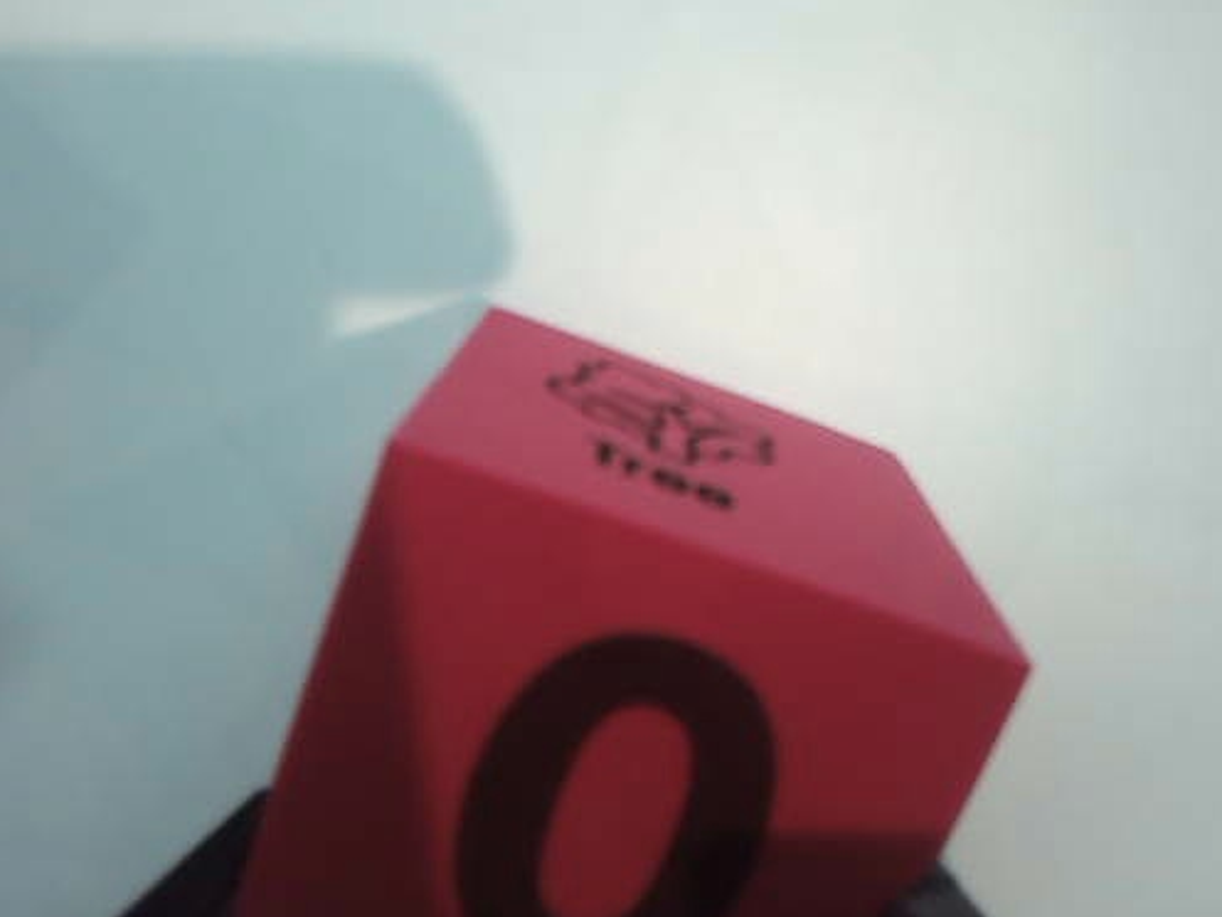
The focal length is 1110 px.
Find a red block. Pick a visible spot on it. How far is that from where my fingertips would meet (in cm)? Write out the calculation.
Where the fingertips would meet: at (571, 838), depth ≈ 9.5 cm
Red block: at (668, 676), depth ≈ 8.1 cm
Forward = object depth - fingertip depth = 8.1 - 9.5 = -1.4 cm
Right of the fingertips ≈ 0.8 cm
Down from the fingertips ≈ -1.7 cm
Total distance = √(forward² + right² + down²) = √((-1.4)² + 0.8² + (-1.7)²) = 2.3 cm
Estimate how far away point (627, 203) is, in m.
0.139
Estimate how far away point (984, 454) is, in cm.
14.9
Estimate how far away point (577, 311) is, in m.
0.141
